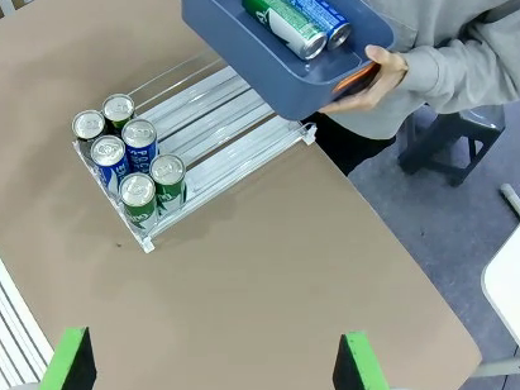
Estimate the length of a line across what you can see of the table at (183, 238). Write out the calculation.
Physical span ≈ 58.2 cm
Edge pixels: (46, 337), (312, 147)
Apparent span = √((312 − 46)² + (337 − 147)²) = 327 px
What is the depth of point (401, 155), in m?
1.827
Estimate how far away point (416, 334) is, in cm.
72.4
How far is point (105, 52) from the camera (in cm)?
89.7
